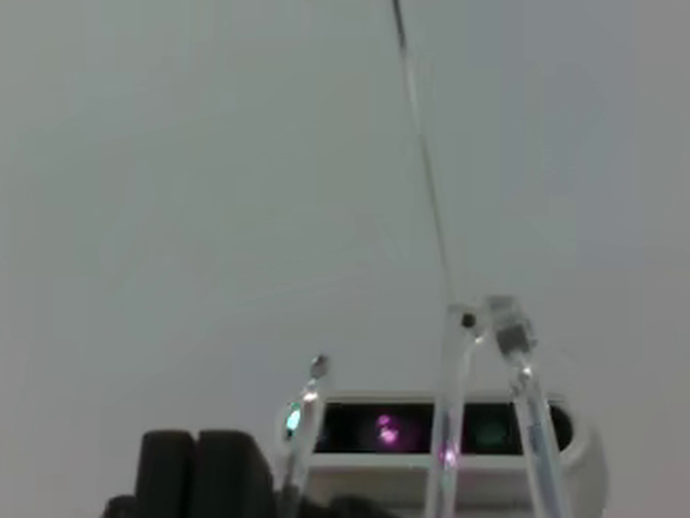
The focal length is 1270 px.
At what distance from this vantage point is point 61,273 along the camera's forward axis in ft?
2.701

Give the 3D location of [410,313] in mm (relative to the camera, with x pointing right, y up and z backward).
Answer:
(41, -34, -810)

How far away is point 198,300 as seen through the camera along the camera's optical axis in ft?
2.672

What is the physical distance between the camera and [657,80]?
846mm

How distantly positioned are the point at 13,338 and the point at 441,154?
303mm

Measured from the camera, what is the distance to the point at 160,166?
843 millimetres

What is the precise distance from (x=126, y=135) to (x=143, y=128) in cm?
1.2

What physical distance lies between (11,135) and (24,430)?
0.667ft

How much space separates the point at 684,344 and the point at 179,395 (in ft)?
1.024

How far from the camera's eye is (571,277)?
32.05 inches

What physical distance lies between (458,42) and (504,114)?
60mm

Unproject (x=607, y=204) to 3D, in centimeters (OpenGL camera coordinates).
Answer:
(16.7, 3.5, -82.6)

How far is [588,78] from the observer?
2.783 feet

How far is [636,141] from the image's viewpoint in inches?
32.92

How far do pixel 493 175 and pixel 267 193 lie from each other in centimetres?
14.8

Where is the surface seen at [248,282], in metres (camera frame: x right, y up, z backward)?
(-0.062, -0.015, -0.818)

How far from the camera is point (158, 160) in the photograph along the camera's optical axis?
0.844 metres

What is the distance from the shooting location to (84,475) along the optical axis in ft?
2.576
